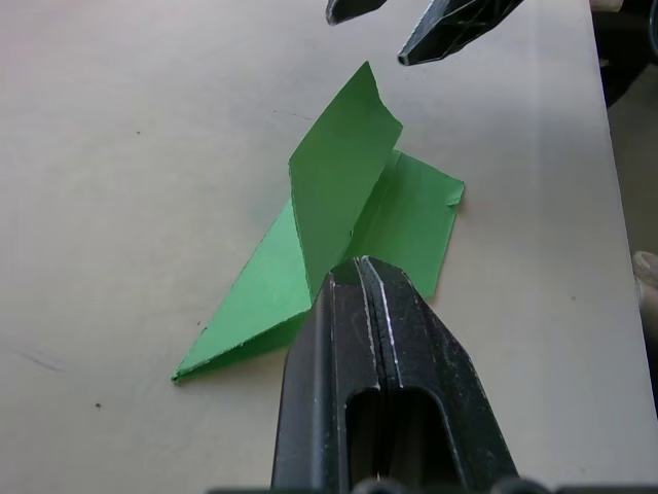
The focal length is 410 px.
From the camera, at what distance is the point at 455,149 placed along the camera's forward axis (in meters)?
0.21

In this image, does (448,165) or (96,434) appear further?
(448,165)

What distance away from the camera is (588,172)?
0.23m

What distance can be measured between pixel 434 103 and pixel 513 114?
0.179 ft

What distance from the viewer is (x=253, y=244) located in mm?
155

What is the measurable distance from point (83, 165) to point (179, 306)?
0.246ft

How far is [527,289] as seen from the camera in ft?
0.57

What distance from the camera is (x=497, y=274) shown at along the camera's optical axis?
0.17 m

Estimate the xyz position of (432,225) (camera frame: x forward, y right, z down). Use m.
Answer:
(0.183, 0.046, -0.009)

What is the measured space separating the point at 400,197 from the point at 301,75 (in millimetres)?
90

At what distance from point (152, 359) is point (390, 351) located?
3.57 inches

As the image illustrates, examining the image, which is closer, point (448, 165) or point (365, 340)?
point (365, 340)

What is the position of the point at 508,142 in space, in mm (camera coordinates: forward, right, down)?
(230, 102, -59)

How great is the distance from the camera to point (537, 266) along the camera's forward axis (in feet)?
0.59

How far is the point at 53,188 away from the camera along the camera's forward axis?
0.495 feet

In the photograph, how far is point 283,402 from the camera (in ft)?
0.21

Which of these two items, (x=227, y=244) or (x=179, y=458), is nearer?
(x=179, y=458)

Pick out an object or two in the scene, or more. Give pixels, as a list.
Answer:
- paper (340, 184)
